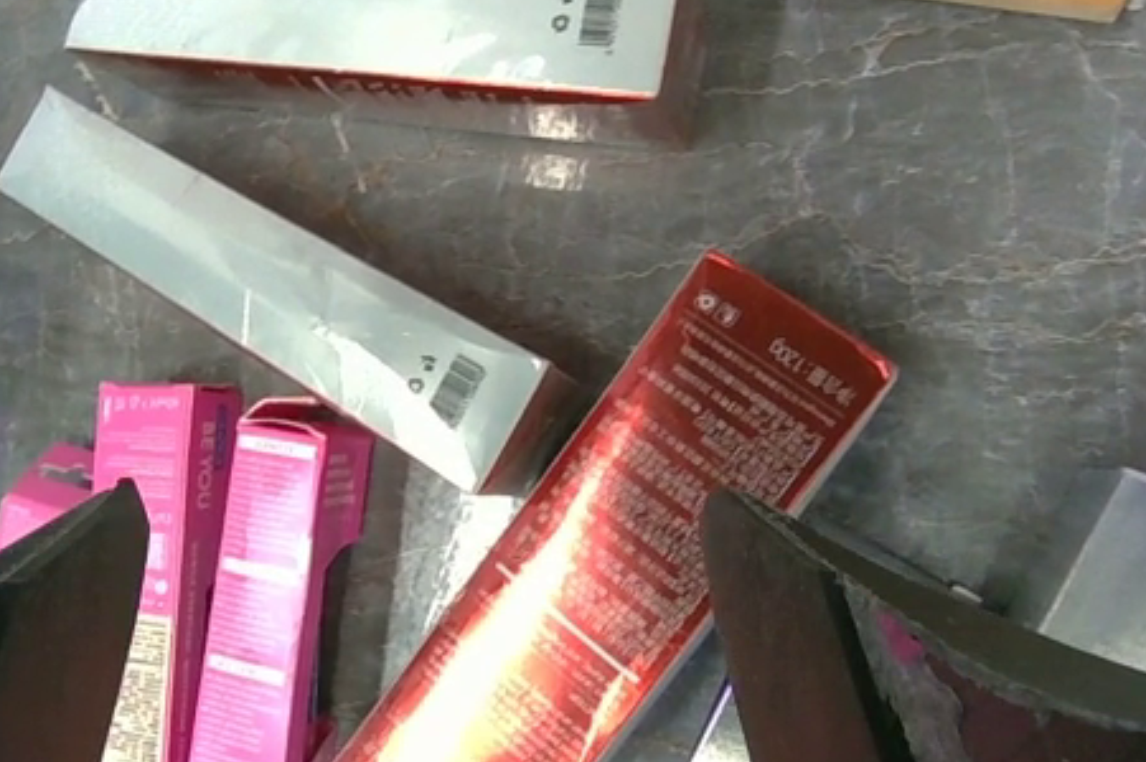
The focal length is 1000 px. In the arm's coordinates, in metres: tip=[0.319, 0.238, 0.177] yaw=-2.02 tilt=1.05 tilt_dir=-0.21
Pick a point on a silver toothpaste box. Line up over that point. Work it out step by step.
Silver toothpaste box: pixel (453, 394)
Going straight down, the gripper lands at: (599, 510)
Offset right in the picture ≈ -0.033 m
Offset up in the picture ≈ 0.030 m
Picture right, in the arm's axes = (cos(yaw), sin(yaw)) = (cos(-2.02), sin(-2.02)) = (-0.434, -0.901)
Picture up, in the arm's axes = (-sin(yaw), cos(yaw)) = (0.901, -0.434)
Move = offset right · picture right + offset up · picture up = -0.033 · (-0.434, -0.901) + 0.030 · (0.901, -0.434) = (0.041, 0.017) m
New position = tip + move = (0.319, 0.238) + (0.041, 0.017) = (0.360, 0.255) m
Distance to move = √(0.041² + 0.017²) = 0.044 m
Lined up already (within 0.02 m)? 0.044 ≥ 0.02, so no
